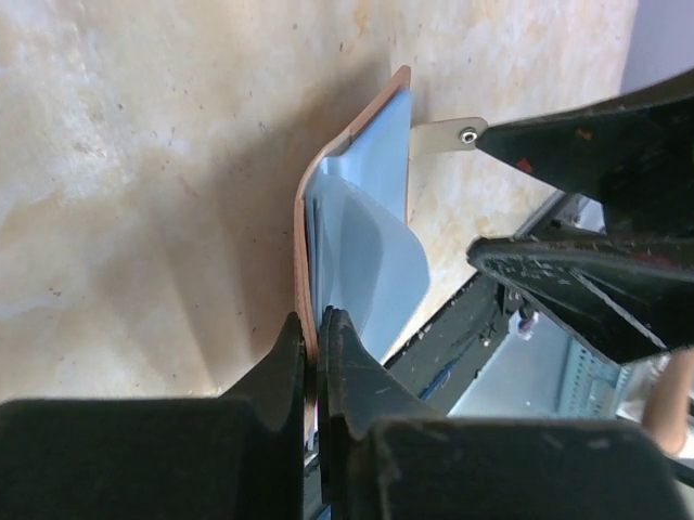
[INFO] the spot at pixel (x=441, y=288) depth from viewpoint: 35.2 cm.
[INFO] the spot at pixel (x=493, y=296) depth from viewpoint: 43.7 cm.
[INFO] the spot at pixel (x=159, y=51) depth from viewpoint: 13.8 cm.
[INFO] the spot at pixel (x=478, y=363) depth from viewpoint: 45.0 cm.
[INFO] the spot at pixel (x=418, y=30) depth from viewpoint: 23.8 cm.
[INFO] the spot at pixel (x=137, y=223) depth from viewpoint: 14.8 cm.
